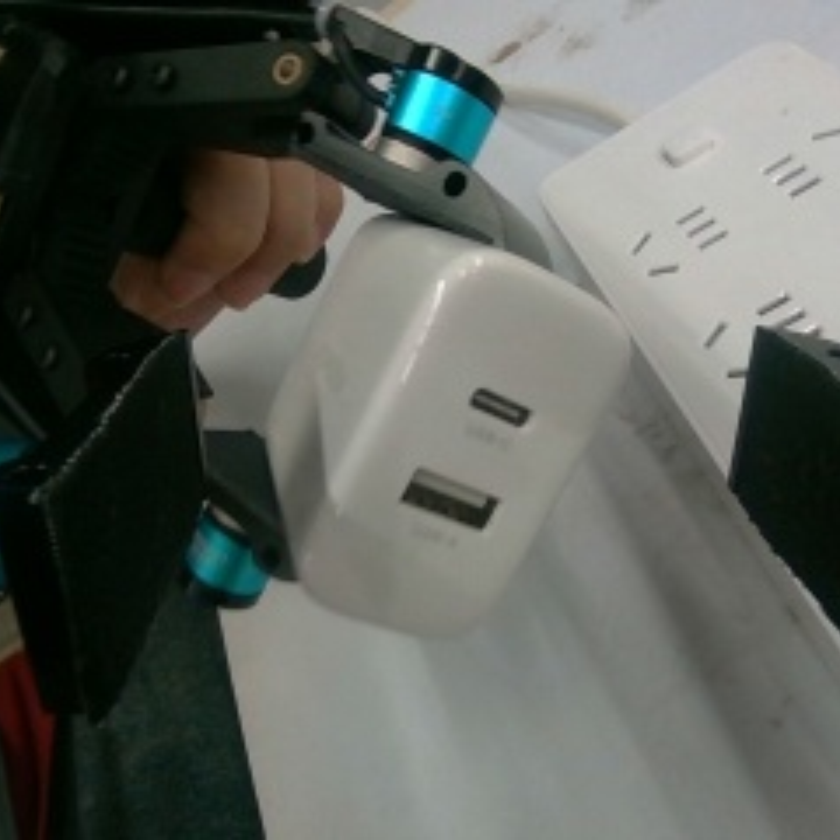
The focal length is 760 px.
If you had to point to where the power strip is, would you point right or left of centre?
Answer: right
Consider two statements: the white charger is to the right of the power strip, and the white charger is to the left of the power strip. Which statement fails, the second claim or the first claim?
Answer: the first claim
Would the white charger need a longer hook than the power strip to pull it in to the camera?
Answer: no
